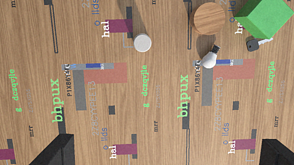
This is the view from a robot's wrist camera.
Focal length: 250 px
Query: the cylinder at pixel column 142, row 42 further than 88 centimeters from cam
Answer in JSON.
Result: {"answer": false}
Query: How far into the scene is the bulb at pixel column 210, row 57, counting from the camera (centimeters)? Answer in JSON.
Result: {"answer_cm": 40.8}
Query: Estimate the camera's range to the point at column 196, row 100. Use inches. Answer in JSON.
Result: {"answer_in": 17.5}
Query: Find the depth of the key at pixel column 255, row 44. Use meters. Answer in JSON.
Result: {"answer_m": 0.422}
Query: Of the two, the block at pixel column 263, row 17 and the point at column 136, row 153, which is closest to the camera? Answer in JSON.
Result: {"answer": "block at pixel column 263, row 17"}
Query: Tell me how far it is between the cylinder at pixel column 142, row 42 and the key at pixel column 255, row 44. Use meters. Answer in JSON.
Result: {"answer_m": 0.196}
